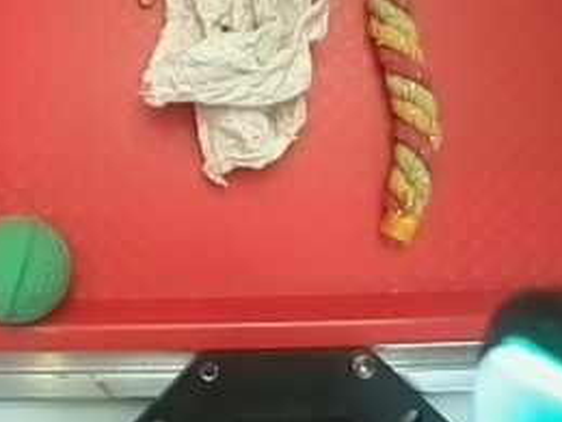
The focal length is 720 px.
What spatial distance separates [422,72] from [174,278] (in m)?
0.139

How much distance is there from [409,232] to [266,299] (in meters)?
0.067

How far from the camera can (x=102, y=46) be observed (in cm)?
30.7

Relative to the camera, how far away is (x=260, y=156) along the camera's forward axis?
0.982 feet

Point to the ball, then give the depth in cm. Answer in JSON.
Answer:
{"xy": [18, 269], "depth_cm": 27.3}

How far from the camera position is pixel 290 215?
1.018 feet

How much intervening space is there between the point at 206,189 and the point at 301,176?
4.2cm

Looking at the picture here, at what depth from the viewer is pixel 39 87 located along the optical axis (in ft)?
0.999

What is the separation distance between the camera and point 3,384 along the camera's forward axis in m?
0.303

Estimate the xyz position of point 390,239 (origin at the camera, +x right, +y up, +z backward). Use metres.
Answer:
(0.047, -0.012, -0.314)

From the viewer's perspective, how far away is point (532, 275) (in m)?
0.316

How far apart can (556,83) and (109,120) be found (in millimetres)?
199

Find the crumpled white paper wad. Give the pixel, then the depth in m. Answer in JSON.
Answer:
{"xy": [243, 46], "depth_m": 0.291}

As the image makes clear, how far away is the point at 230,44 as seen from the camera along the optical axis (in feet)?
0.952

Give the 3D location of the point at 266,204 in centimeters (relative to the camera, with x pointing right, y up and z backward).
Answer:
(-0.6, 0.3, -31.0)

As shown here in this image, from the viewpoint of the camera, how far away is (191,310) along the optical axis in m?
0.297

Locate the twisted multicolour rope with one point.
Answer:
(405,40)
